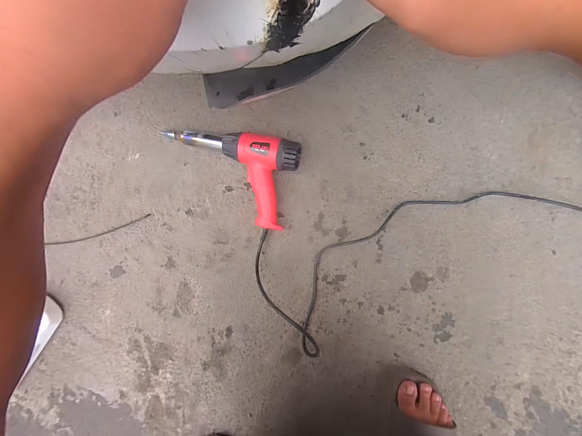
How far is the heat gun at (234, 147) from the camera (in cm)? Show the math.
Edges: (160, 132), (298, 168)
Real size ≈ 29.5 cm
Apparent size = sqrt((298 - 160)^2 + (168 - 132)^2) = 143 px
Focal length ≈ 260 px
Distance from the camera = focal length * real size / apparent size = 260 * 29.5 / 143 = 53.6 cm
